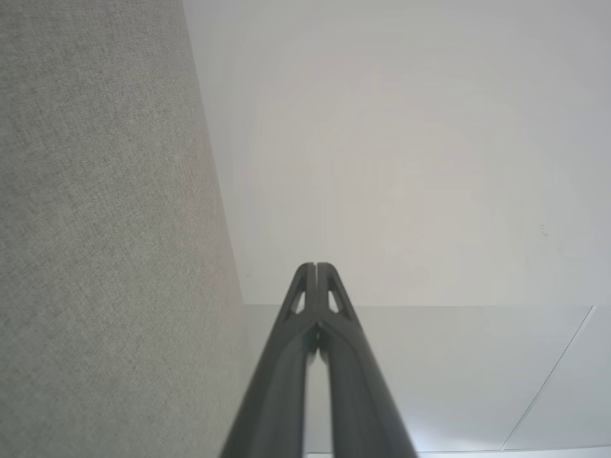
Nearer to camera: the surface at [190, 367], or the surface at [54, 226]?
surface at [54, 226]
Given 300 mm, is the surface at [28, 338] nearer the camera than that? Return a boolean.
true
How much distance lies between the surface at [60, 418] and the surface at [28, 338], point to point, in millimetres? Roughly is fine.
49
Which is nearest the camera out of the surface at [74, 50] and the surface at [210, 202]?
surface at [74, 50]
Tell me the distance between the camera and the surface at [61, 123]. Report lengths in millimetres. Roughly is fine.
165
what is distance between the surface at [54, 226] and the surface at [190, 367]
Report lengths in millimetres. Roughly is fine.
196
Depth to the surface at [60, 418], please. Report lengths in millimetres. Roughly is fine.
156
